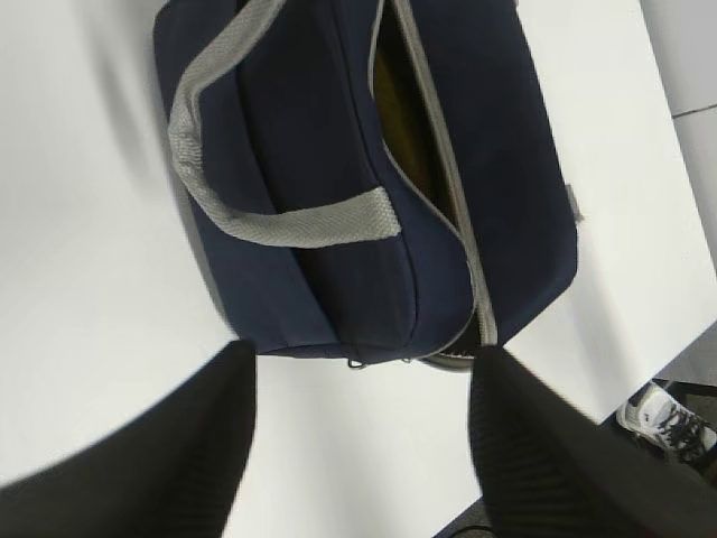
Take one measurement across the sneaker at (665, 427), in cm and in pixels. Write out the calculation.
True size ≈ 8.7 cm
Opposite edges: (654, 443), (682, 406)
Size in pixels = √((682 − 654)² + (443 − 406)²) = 46 px
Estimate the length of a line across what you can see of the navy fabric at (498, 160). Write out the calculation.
True size ≈ 4.8 cm
Opposite edges: (461, 170), (554, 146)
Size in pixels = √((554 − 461)² + (170 − 146)²) = 96 px
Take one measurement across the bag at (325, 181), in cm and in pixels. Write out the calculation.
True size ≈ 19.8 cm
Opposite edges: (183, 181), (561, 181)
Size in pixels = 561 − 183 = 378 px
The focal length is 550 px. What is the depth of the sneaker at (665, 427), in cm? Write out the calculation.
Depth = focal length × true size ÷ size in pixels = 550 × 8.7 ÷ 46 = 104.0 cm
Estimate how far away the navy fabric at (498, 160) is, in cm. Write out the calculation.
Depth = focal length × true size ÷ size in pixels = 550 × 4.8 ÷ 96 = 27.5 cm
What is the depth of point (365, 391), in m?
0.432
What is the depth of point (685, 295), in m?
0.670
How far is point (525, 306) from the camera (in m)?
0.276
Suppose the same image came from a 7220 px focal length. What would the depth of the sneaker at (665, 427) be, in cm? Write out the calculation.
Depth = focal length × true size ÷ size in pixels = 7220 × 8.7 ÷ 46 = 1365.5 cm
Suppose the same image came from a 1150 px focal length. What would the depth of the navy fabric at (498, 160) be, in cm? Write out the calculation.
Depth = focal length × true size ÷ size in pixels = 1150 × 4.8 ÷ 96 = 57.5 cm
